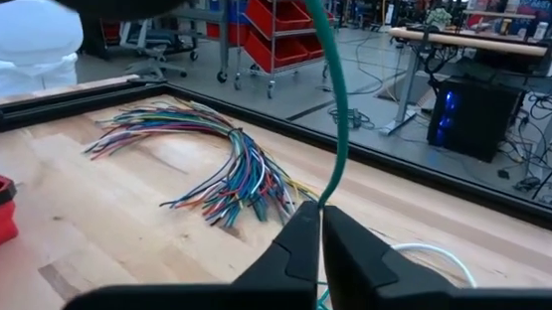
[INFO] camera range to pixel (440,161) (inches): 83.6
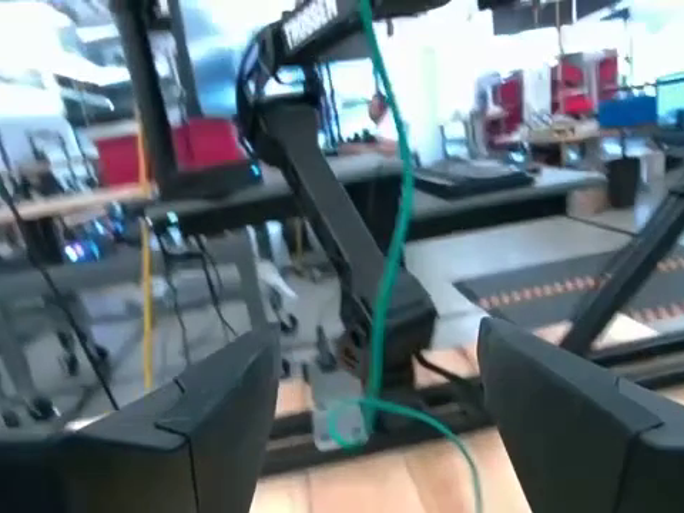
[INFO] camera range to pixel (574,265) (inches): 113.9
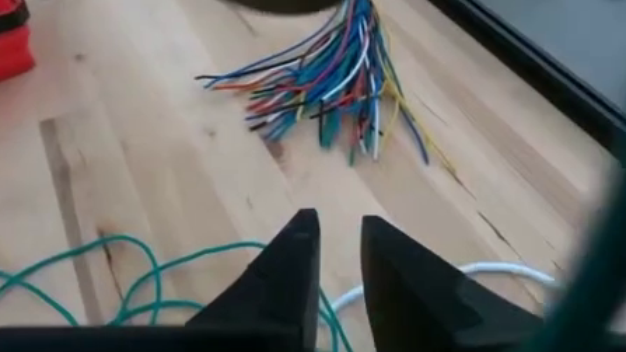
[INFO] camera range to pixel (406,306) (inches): 2.9
